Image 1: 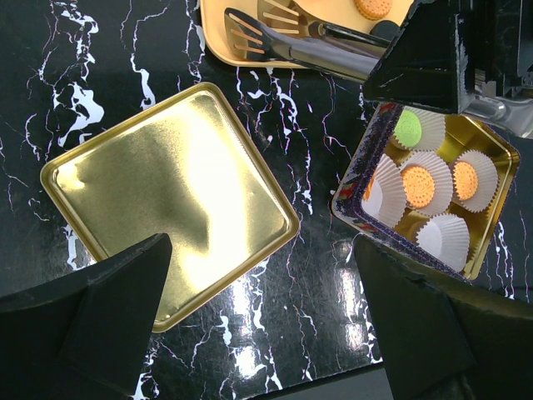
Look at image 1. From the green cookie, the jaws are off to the left as seen in the photo.
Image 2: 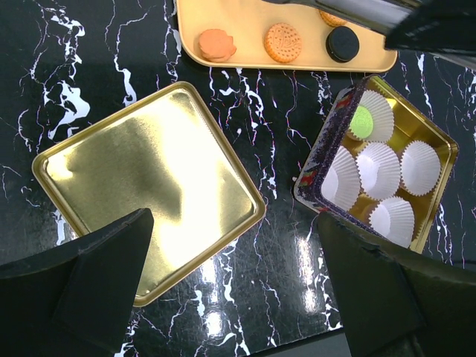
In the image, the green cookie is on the right.
